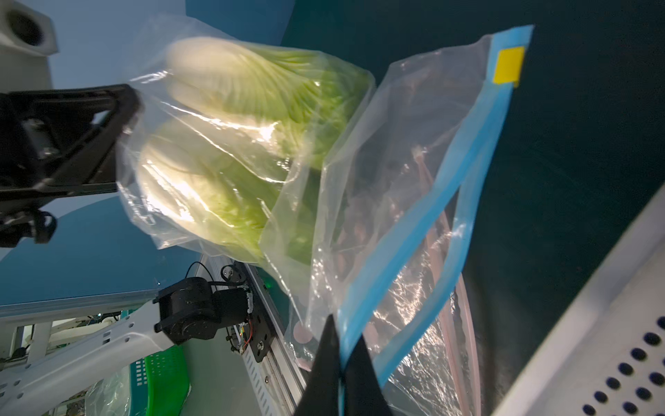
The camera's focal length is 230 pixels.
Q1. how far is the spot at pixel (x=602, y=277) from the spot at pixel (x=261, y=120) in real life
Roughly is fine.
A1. 0.20 m

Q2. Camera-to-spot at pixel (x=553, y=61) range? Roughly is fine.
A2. 0.20 m

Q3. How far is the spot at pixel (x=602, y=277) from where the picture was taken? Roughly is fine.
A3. 0.11 m

